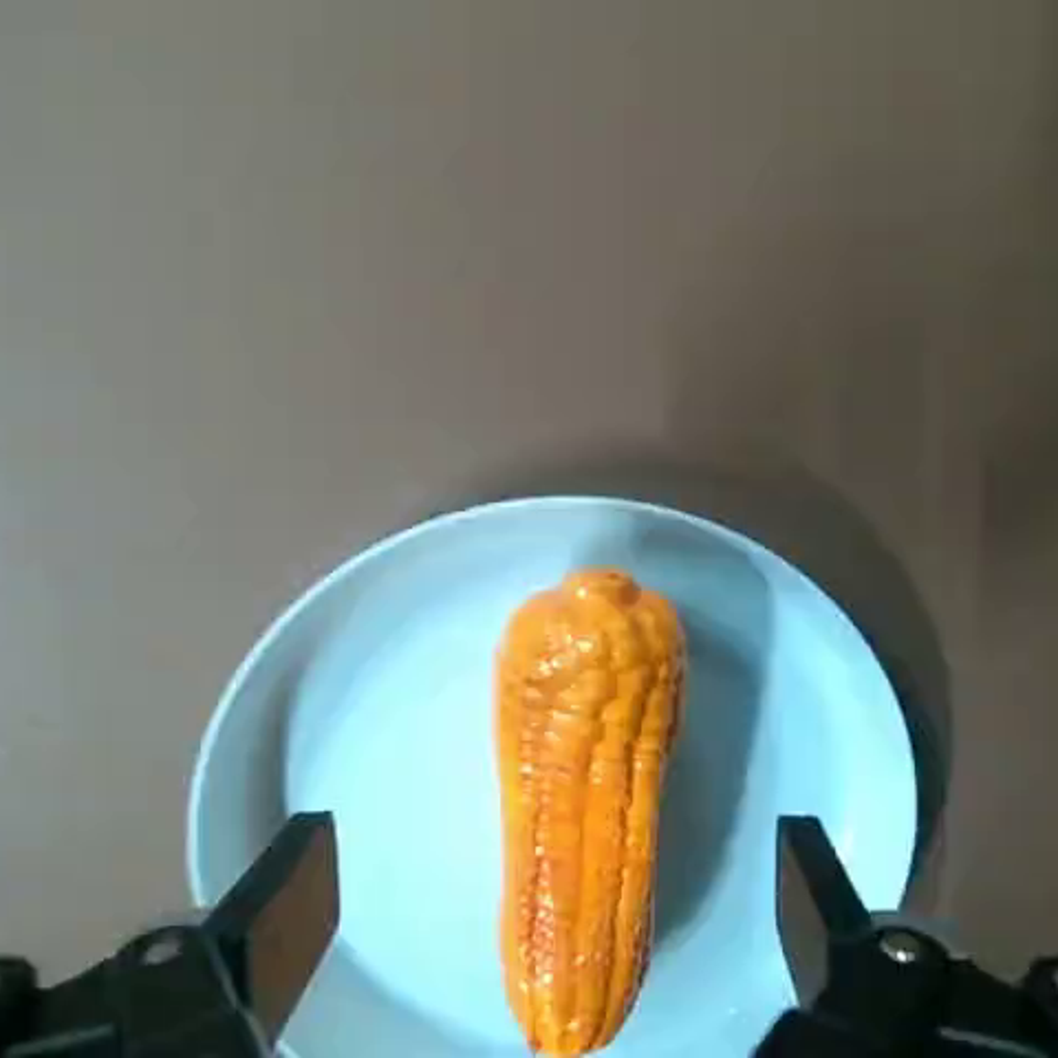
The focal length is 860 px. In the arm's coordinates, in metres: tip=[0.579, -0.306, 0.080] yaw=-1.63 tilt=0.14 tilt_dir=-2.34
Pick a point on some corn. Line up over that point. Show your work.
Corn: pixel (591, 748)
Going straight down, the gripper lands at: (554, 745)
Gap right in the picture ≈ 0.008 m
Gap up in the picture ≈ -0.001 m
Picture right, in the arm's axes = (cos(yaw), sin(yaw)) = (cos(-1.63), sin(-1.63)) = (-0.059, -0.998)
Picture up, in the arm's axes = (-sin(yaw), cos(yaw)) = (0.998, -0.059)
Move = gap right × picture right + gap up × picture up = 0.008 × (-0.059, -0.998) + (-0.001) × (0.998, -0.059) = (-0.001, -0.008) m
Target = tip + move = (0.579, -0.306) + (-0.001, -0.008) = (0.578, -0.314) m
Distance to move = √((-0.001)² + (-0.008)²) = 0.008 m
Already lined up (within 0.02 m)? 0.008 < 0.02, so yes
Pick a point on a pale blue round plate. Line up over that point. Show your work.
Pale blue round plate: pixel (807, 706)
Going straight down, the gripper lands at: (554, 745)
Gap right in the picture ≈ 0.069 m
Gap up in the picture ≈ -0.008 m (measured parallel to the ground, though from here the point appears above the landing spot)
Picture right, in the arm's axes = (cos(yaw), sin(yaw)) = (cos(-1.63), sin(-1.63)) = (-0.059, -0.998)
Picture up, in the arm's axes = (-sin(yaw), cos(yaw)) = (0.998, -0.059)
Move = gap right × picture right + gap up × picture up = 0.069 × (-0.059, -0.998) + (-0.008) × (0.998, -0.059) = (-0.012, -0.068) m
Target = tip + move = (0.579, -0.306) + (-0.012, -0.068) = (0.567, -0.374) m
Distance to move = √((-0.012)² + (-0.068)²) = 0.069 m
Already lined up (within 0.02 m)? 0.069 ≥ 0.02, so no
